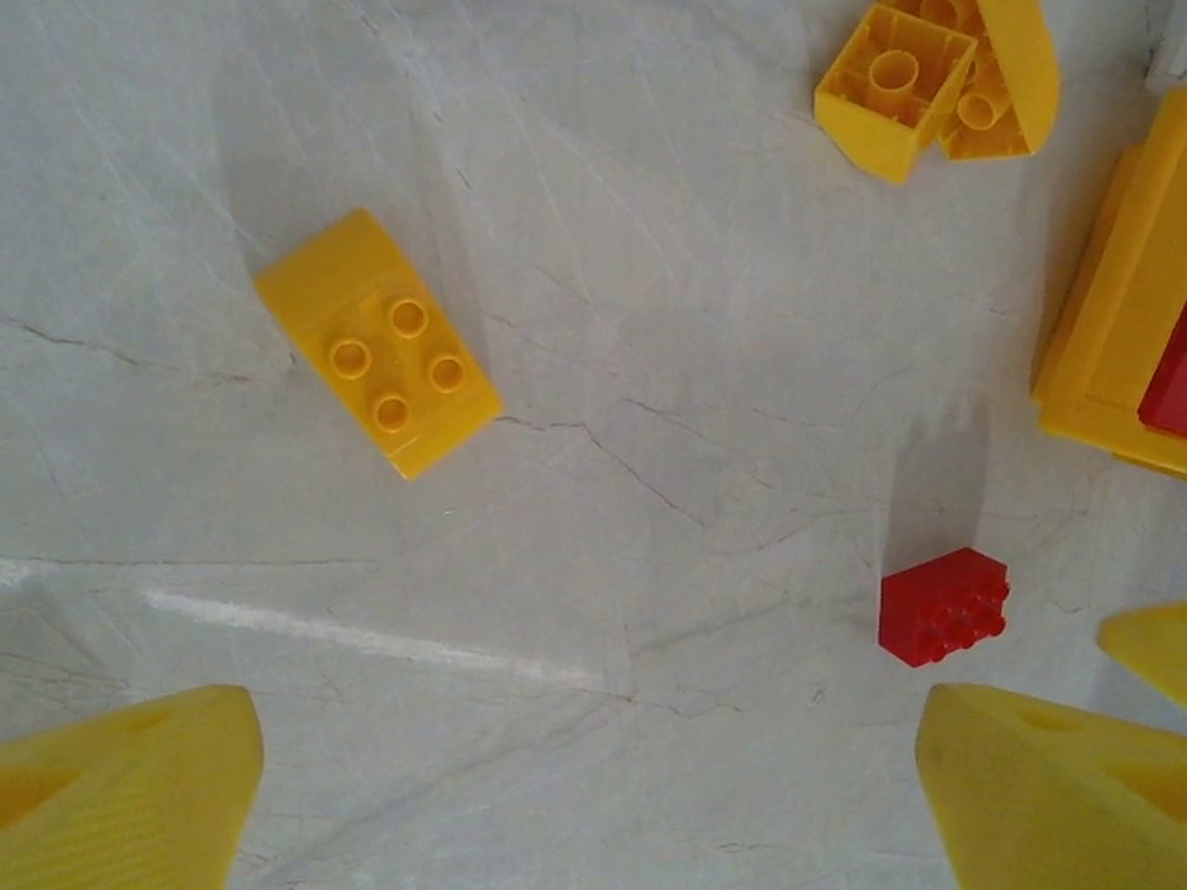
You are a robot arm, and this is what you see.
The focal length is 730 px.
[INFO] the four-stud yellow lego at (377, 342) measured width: 31 mm.
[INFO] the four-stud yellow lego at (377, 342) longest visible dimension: 61 mm.
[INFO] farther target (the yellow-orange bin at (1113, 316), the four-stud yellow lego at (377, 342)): The yellow-orange bin.
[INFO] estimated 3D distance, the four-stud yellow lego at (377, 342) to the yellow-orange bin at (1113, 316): 246 mm.
